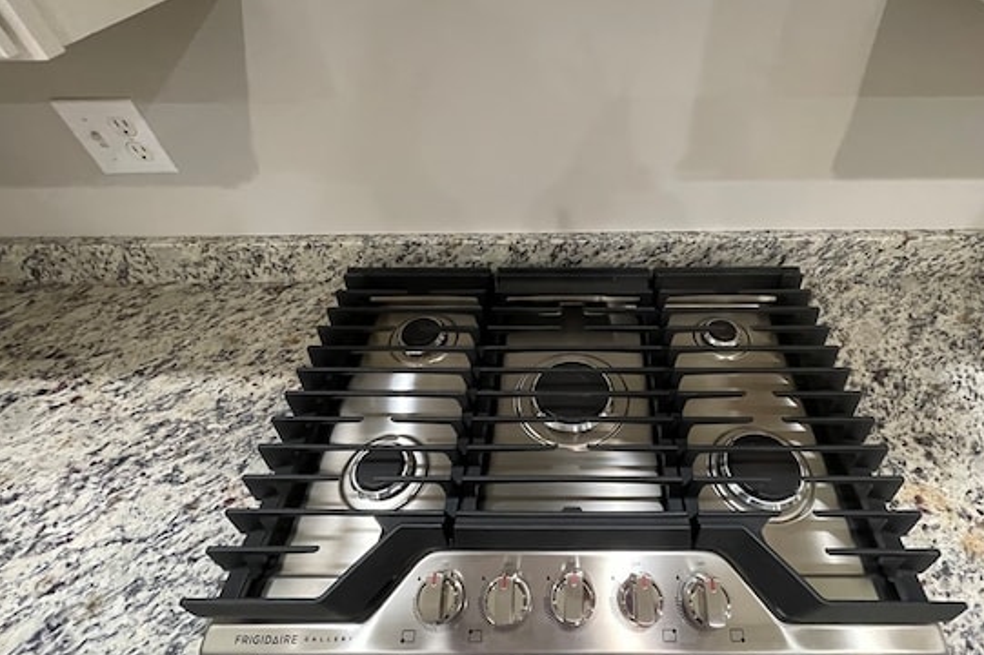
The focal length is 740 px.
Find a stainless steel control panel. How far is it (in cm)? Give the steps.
Pixel: (568, 612)
Endpoints: (208, 634), (933, 628)
Size in pixels = sqrt((933 - 208)**2 + (634 - 628)**2) = 725 px
Physical size ~ 66.1 cm
Distance from the camera = focal length * physical size / size in pixels = 740 * 66.1 / 725 = 67.5 cm
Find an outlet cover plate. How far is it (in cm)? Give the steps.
Pixel: (115, 135)
Endpoints: (55, 99), (173, 173)
Size in pixels = sqrt((173 - 55)**2 + (173 - 99)**2) = 139 px
Physical size ~ 17.2 cm
Distance from the camera = focal length * physical size / size in pixels = 740 * 17.2 / 139 = 91.6 cm
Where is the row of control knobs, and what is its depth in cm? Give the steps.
Pixel: (572, 601)
Endpoints: (415, 601), (728, 601)
Size in pixels = 728 - 415 = 313 px
Physical size ~ 28.7 cm
Distance from the camera = focal length * physical size / size in pixels = 740 * 28.7 / 313 = 67.9 cm
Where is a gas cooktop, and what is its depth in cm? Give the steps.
Pixel: (572, 481)
Endpoints: (244, 481), (899, 481)
Size in pixels = 899 - 244 = 655 px
Physical size ~ 67.4 cm
Distance from the camera = focal length * physical size / size in pixels = 740 * 67.4 / 655 = 76.1 cm
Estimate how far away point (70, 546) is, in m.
0.753
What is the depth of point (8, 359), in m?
0.952
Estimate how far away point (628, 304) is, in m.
0.972
